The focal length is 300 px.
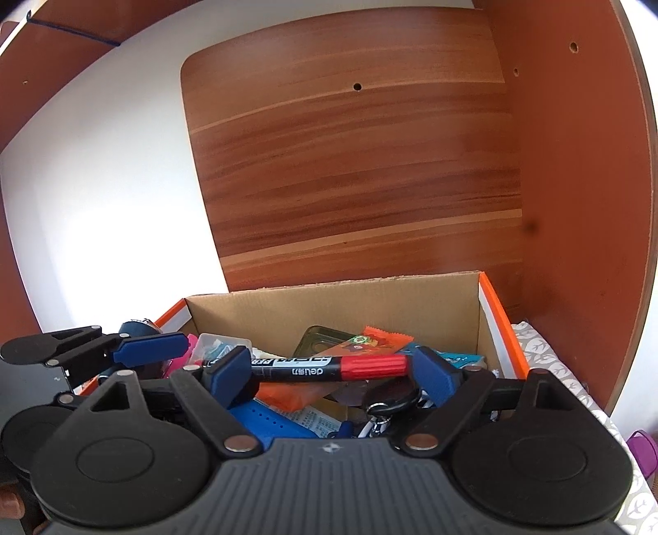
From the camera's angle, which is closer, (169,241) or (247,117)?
(247,117)

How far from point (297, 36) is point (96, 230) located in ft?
1.044

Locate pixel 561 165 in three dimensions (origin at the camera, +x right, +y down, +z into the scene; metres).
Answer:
(0.172, -0.087, 0.171)

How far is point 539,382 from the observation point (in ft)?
0.239

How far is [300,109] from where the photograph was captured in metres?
0.233

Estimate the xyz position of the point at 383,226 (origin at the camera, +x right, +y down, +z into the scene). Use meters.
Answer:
(0.045, -0.048, 0.268)

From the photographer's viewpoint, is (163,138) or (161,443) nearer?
(161,443)

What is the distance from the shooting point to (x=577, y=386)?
17.4 centimetres

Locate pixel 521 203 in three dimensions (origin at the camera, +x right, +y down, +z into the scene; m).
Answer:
(0.183, -0.075, 0.249)

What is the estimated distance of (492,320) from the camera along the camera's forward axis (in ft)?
0.561

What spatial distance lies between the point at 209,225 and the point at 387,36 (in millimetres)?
244

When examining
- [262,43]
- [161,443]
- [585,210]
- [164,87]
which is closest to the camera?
[161,443]

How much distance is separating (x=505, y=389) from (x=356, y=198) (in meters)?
0.213

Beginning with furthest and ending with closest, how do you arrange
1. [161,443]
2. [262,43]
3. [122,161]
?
[122,161] > [262,43] > [161,443]

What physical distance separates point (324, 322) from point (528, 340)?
19.6cm

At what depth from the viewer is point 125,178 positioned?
27.1 centimetres

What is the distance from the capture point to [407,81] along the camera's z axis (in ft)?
0.719

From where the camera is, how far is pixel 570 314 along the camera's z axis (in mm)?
192

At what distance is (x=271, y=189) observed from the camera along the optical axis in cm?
26.0

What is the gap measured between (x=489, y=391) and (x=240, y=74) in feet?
0.956

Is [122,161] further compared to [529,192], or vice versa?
[122,161]

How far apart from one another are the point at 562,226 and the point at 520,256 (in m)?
0.082

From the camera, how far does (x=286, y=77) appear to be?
22.2 centimetres
